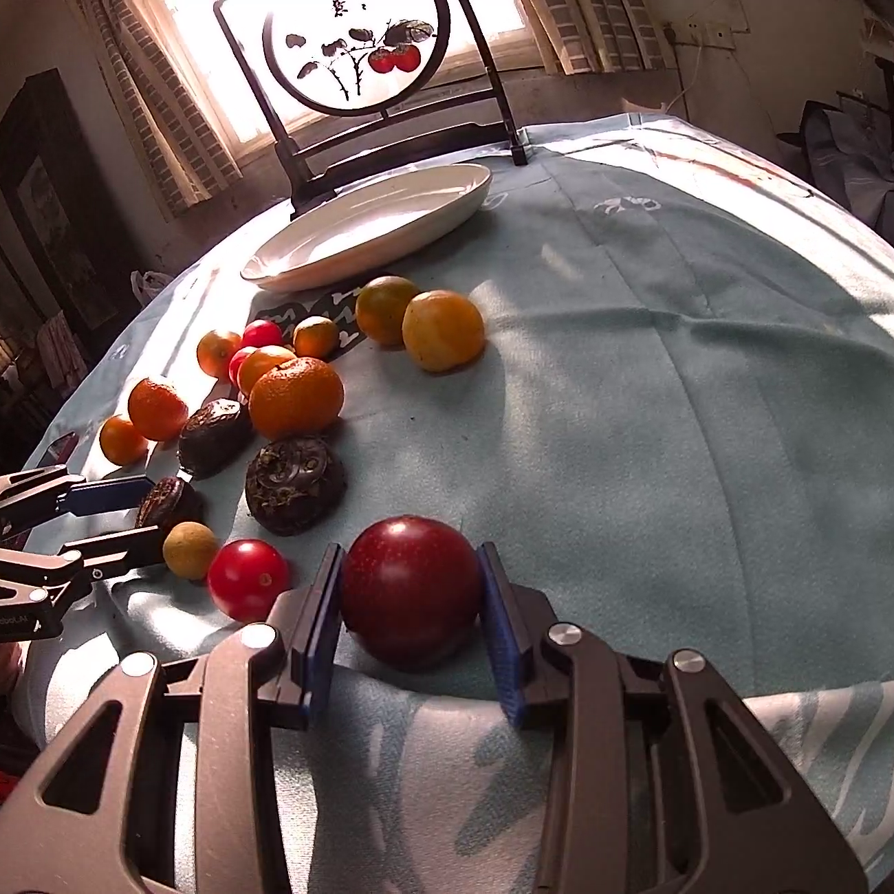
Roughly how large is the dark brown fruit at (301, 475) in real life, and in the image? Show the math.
True size ≈ 4.1 cm
Endpoints: (252, 515), (331, 451)
Apparent size = sqrt((331 - 252)^2 + (515 - 451)^2) = 102 px
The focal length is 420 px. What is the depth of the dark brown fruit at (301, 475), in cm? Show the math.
Distance from the camera = focal length * true size / apparent size = 420 * 4.1 / 102 = 16.9 cm
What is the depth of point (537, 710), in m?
0.06
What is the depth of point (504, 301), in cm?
22.0
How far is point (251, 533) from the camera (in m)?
0.17
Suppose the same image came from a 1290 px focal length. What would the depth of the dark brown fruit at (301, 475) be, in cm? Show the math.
Distance from the camera = focal length * true size / apparent size = 1290 * 4.1 / 102 = 51.9 cm
